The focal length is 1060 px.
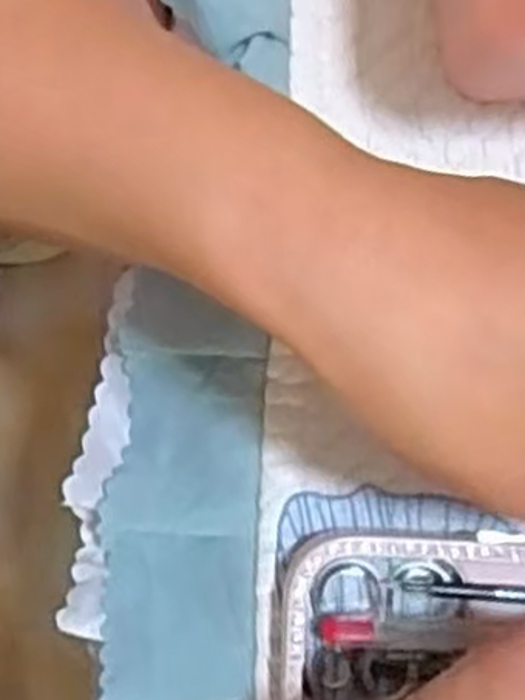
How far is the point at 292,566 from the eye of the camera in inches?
12.02

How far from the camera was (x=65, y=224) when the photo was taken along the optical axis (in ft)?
0.756

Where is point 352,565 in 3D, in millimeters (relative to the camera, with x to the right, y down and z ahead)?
(24, 58, 305)

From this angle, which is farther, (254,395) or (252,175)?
(254,395)

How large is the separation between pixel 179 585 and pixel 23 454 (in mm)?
494

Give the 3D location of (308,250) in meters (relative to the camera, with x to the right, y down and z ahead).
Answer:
(0.009, -0.020, 0.211)

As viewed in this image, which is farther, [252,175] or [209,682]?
[209,682]

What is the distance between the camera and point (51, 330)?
78.2cm

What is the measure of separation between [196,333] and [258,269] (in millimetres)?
102

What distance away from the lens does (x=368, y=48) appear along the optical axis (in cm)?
32.5

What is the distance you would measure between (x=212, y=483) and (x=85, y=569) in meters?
0.049

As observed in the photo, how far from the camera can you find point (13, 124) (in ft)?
0.714

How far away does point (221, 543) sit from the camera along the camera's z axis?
0.310 meters

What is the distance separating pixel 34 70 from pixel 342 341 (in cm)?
8.7

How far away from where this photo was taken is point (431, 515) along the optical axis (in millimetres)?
310

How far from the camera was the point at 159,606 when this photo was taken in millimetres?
310

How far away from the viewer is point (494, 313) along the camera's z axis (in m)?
0.217

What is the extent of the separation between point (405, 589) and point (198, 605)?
0.188 ft

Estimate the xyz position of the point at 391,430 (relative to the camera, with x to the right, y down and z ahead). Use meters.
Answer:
(0.026, 0.016, 0.225)

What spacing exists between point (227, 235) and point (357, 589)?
0.438 ft
